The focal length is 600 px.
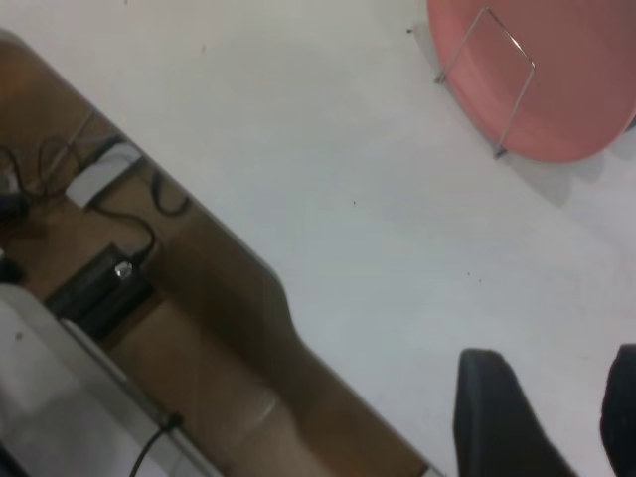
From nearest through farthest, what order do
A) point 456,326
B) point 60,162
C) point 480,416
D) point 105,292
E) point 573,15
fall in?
1. point 480,416
2. point 573,15
3. point 456,326
4. point 105,292
5. point 60,162

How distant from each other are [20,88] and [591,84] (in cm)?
149.7

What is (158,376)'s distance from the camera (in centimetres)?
130.6

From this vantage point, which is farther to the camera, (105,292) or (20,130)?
(20,130)

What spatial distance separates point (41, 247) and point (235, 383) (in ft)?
1.804

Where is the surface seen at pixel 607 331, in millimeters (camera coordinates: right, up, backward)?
(216, -65, -448)

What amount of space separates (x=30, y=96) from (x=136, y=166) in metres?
0.343

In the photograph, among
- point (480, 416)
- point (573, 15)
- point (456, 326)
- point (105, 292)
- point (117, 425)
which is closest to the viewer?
point (480, 416)

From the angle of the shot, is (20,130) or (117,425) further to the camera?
(20,130)

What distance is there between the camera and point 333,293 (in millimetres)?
453

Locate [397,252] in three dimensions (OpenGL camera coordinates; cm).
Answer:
(6.6, -0.7, -46.5)

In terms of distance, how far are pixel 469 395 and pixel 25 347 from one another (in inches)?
29.14

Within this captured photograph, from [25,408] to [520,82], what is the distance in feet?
2.097

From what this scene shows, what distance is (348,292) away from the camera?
0.453 metres

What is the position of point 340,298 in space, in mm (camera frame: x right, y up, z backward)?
(21, -41, -452)

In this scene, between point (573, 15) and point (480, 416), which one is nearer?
point (480, 416)

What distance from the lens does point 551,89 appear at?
437 mm

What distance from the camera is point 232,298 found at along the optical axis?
4.457ft

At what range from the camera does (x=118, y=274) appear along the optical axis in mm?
1314

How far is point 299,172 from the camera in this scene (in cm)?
48.8

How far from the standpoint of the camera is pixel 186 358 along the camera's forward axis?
131.8cm

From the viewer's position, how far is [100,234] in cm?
141.1

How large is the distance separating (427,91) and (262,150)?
0.150m
